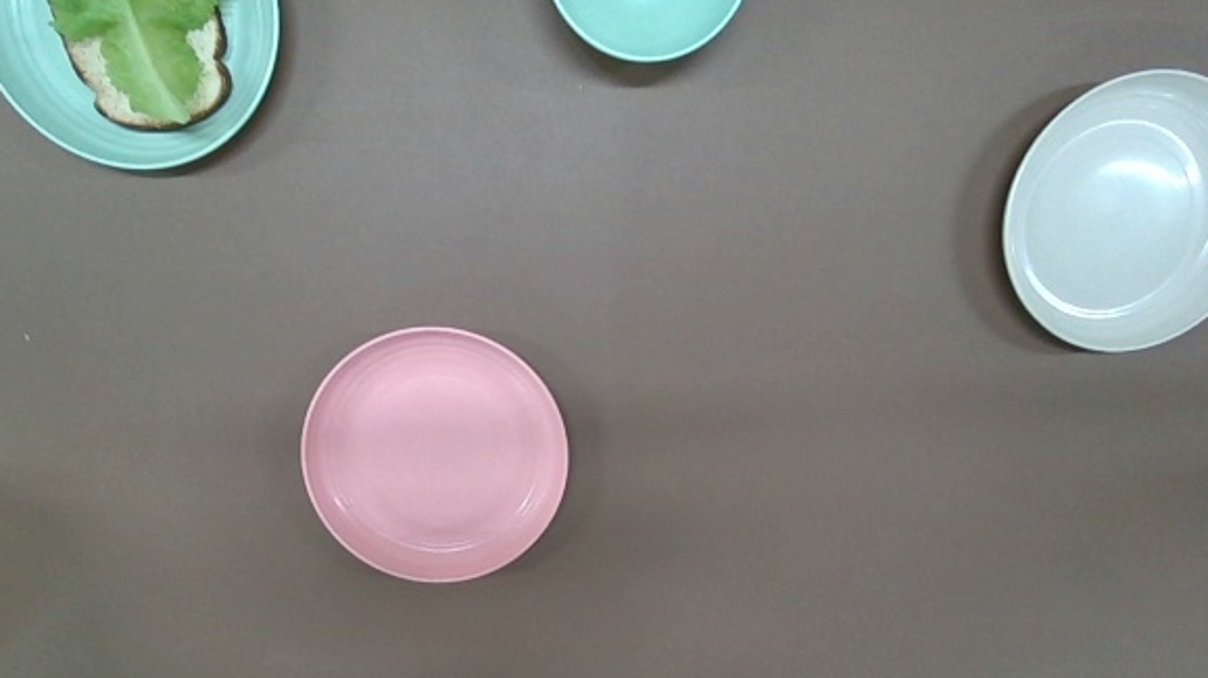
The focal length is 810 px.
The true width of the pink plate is 19.8 centimetres.
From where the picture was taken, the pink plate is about 62.4 centimetres away.
